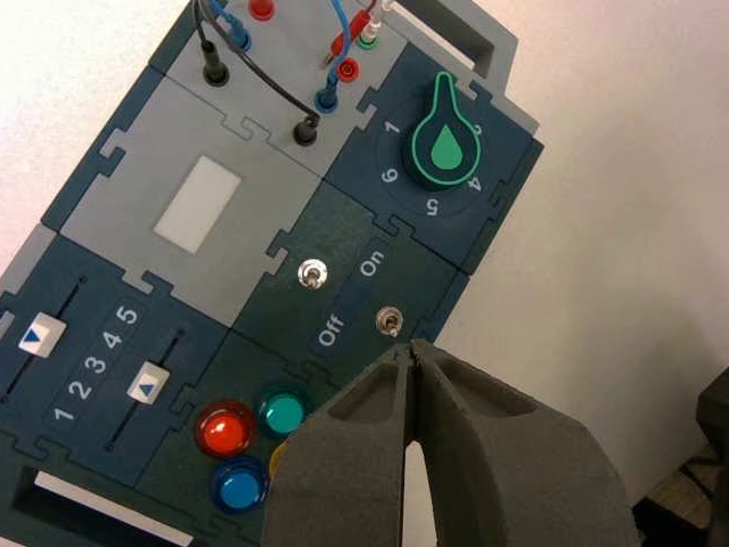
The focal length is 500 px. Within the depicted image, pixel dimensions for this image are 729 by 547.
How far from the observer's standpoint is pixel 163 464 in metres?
0.267

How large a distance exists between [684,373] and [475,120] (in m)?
0.332

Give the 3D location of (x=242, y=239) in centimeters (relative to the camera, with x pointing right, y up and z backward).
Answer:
(-6.7, 1.8, -27.4)

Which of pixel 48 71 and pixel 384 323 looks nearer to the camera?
pixel 384 323

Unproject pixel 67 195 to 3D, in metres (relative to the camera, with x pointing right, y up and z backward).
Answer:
(-0.151, 0.040, -0.254)

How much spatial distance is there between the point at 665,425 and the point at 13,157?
56.5 cm

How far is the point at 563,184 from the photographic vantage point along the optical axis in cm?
41.2

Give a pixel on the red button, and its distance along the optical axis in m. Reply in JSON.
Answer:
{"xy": [226, 431], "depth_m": 0.264}

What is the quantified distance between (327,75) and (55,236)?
167 mm

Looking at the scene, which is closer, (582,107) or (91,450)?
(91,450)

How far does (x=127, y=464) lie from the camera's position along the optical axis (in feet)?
0.863

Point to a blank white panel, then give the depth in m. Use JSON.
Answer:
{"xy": [197, 204], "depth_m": 0.268}

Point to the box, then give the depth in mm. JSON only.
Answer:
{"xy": [239, 148], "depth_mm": 272}

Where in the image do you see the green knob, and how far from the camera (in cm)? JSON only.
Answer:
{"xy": [444, 146], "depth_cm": 27.6}

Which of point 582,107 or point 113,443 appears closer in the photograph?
point 113,443

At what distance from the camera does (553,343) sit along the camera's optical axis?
0.416 metres

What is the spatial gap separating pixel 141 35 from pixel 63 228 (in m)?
0.161

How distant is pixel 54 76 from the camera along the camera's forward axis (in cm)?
32.6

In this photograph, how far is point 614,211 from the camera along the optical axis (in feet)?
1.394

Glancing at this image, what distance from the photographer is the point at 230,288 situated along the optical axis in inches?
10.75

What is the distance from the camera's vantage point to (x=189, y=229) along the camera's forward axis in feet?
0.878
